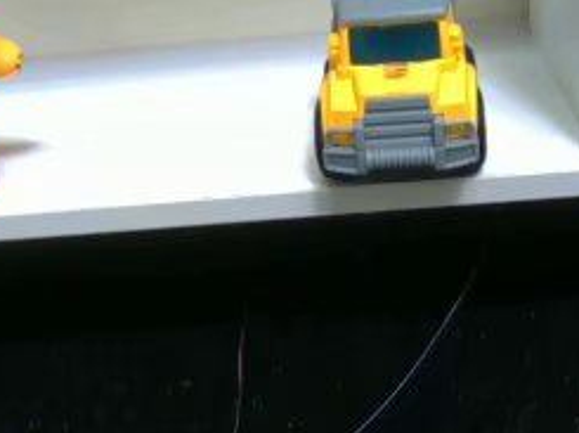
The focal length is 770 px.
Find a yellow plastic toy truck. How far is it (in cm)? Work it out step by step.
Location: (400, 128)
Edges: (327, 67), (473, 58)
Size in pixels = √((473 − 327)² + (67 − 58)²) = 146 px
True size ≈ 5.7 cm
Depth = focal length × true size / size in pixels = 770 × 5.7 / 146 = 30.1 cm
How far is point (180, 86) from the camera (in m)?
0.408
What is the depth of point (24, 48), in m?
0.474
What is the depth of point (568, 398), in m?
0.333
